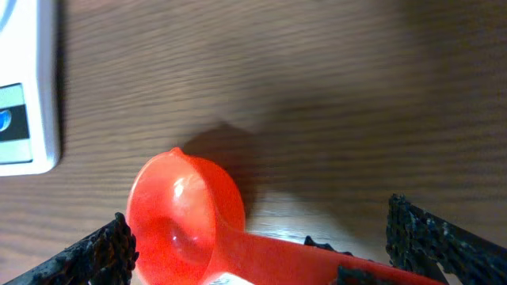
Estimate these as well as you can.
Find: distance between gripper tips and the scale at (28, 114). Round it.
Roughly 7 inches.
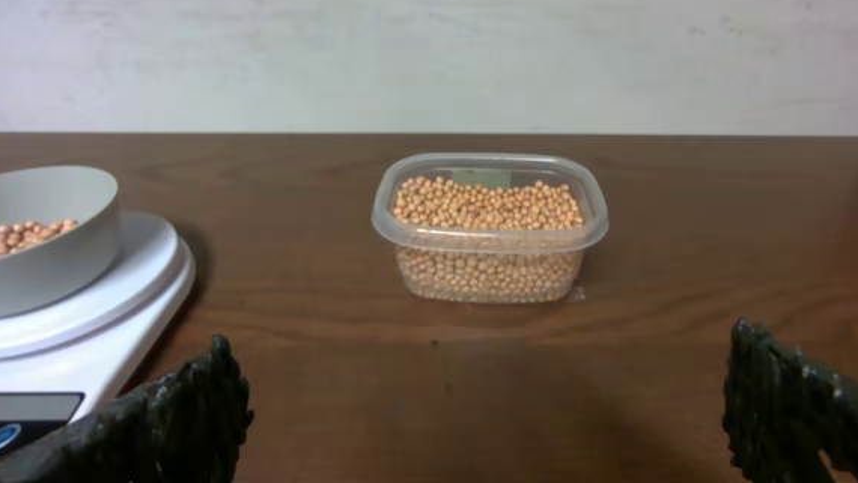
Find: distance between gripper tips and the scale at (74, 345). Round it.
Roughly 12 inches.
